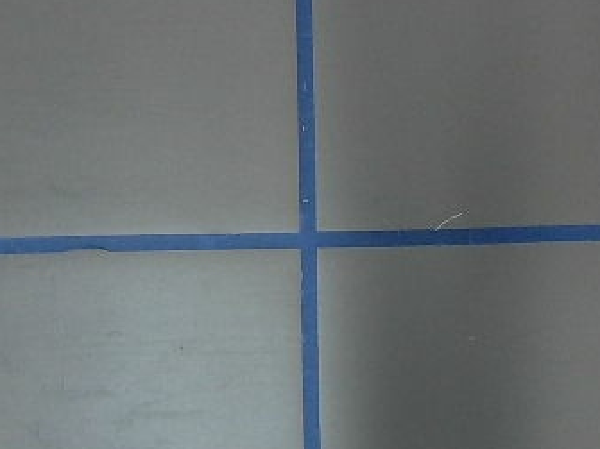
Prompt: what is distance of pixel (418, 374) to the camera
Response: The distance from the camera to pixel (418, 374) is 50.2 cm.

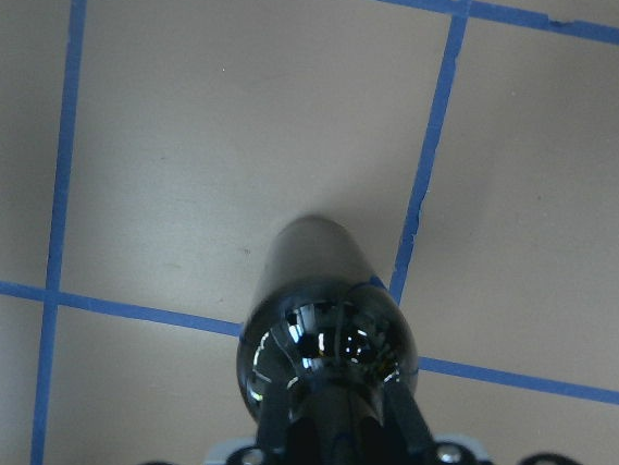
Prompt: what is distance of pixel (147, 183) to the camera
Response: The distance from the camera to pixel (147, 183) is 34.2 cm.

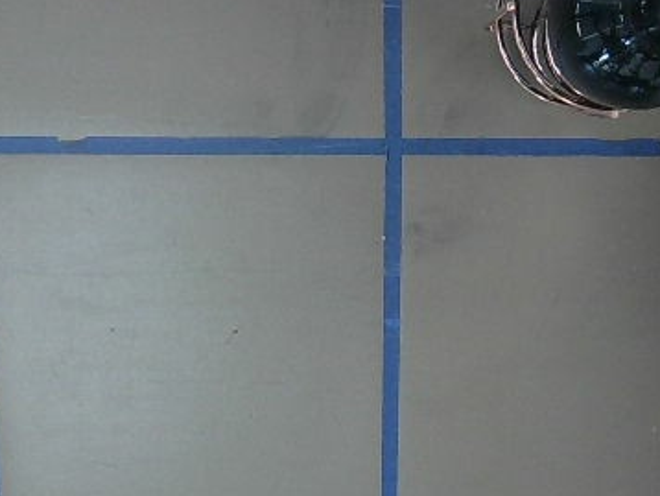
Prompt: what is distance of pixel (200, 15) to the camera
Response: The distance from the camera to pixel (200, 15) is 47.8 cm.

